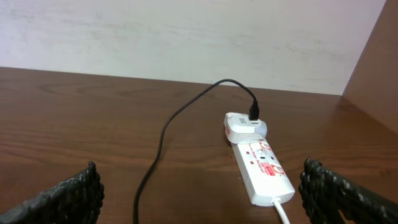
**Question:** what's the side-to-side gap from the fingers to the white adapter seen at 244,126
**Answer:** right: 7.7 cm

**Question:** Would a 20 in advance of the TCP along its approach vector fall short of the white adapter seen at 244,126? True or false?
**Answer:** false

